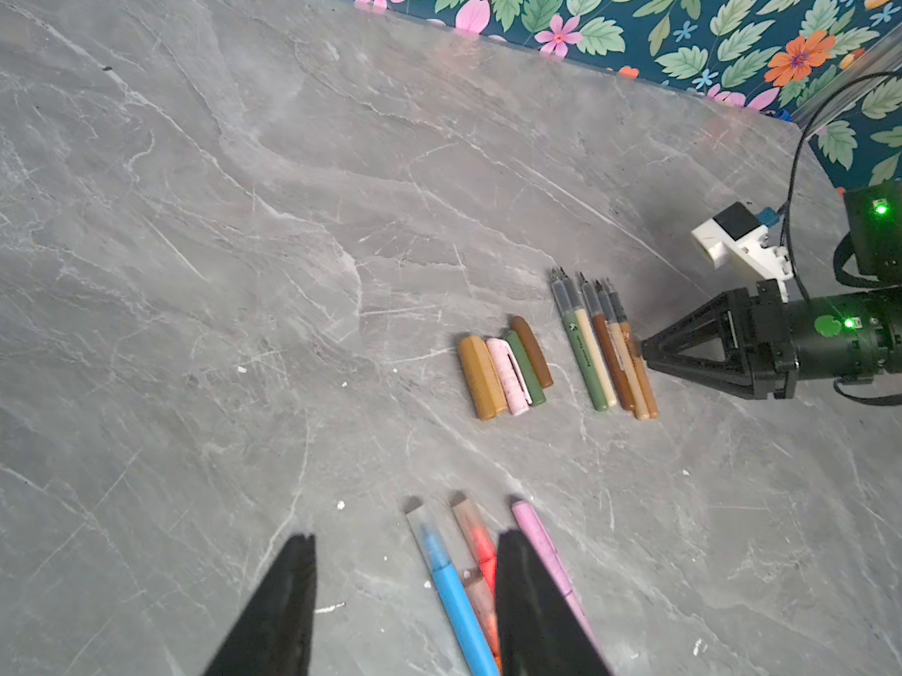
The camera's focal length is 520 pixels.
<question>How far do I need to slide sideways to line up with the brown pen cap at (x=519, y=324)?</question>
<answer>9.5 centimetres right</answer>
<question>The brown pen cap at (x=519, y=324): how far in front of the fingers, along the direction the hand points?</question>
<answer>~29.8 centimetres</answer>
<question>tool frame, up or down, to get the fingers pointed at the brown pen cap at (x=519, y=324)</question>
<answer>down</answer>
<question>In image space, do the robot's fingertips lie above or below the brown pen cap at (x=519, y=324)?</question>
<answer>below</answer>
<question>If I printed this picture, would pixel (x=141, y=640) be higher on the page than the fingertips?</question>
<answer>no</answer>
